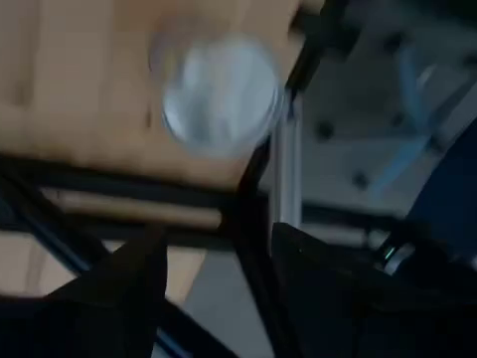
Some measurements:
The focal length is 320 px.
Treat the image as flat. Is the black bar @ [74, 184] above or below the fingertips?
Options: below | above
above
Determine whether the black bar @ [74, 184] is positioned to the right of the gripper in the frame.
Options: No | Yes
No
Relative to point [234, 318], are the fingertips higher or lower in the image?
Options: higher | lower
higher
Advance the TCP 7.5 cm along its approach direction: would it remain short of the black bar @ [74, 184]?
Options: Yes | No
Yes
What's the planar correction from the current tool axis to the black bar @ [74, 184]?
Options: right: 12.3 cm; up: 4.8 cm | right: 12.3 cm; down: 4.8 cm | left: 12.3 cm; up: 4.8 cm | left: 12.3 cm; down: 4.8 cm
left: 12.3 cm; down: 4.8 cm
